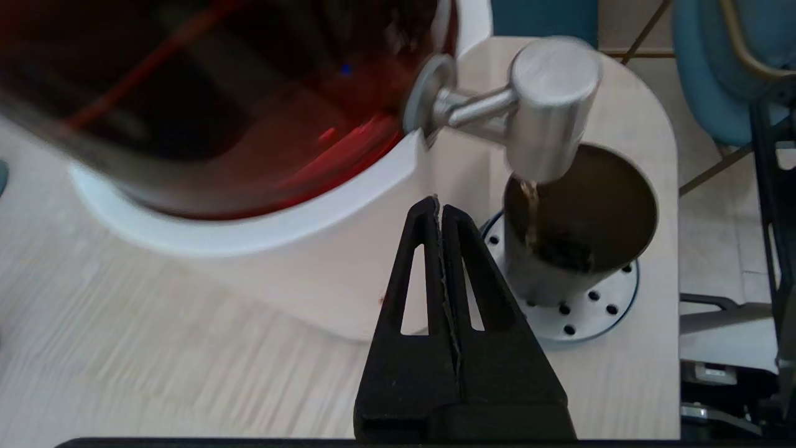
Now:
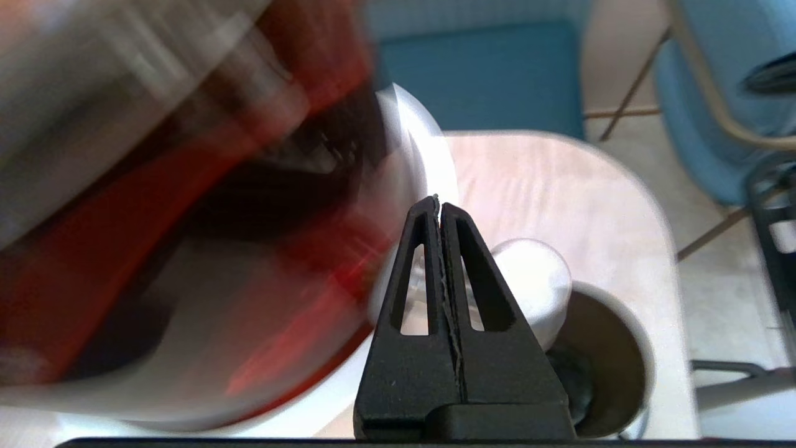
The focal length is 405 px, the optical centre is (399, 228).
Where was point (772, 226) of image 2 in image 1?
[778, 144]
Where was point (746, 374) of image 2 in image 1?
[718, 307]
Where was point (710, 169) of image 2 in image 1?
[716, 106]
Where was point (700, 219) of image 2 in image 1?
[696, 165]
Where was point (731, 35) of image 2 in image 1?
out of view
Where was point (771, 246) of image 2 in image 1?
[773, 163]
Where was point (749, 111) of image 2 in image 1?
[767, 41]
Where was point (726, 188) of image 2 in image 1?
[728, 127]
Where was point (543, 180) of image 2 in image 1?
hidden
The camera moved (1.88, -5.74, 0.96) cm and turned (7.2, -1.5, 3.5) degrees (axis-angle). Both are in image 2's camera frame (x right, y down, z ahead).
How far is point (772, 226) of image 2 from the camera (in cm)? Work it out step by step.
Match in image 1: (778, 144)
Lens distortion: small
With the camera's turn undone = (778, 144) rotated by (-7.2, 1.5, -3.5) degrees = (785, 171)
Disparity in y = 171 - 226 = -55 px
Pixels from centre = 171 - 228 = -57 px
Depth = (focal length * move down - pixels from centre * move ahead) / disparity = (405 * (-5.74) - (-57) * 0.96) / (-55) = (-2324.7 - (-54.72)) / (-55) = -2269.98 / (-55) = 41.3 cm
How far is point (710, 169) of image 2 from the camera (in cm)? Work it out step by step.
Match in image 1: (716, 106)
Lens distortion: small
With the camera's turn undone = (716, 106) rotated by (-7.2, 1.5, -3.5) degrees = (716, 139)
Disparity in y = 139 - 169 = -30 px
Pixels from centre = 139 - 228 = -89 px
Depth = (focal length * move down - pixels from centre * move ahead) / disparity = (405 * (-5.74) - (-89) * 0.96) / (-30) = (-2324.7 - (-85.44)) / (-30) = -2239.26 / (-30) = 74.6 cm
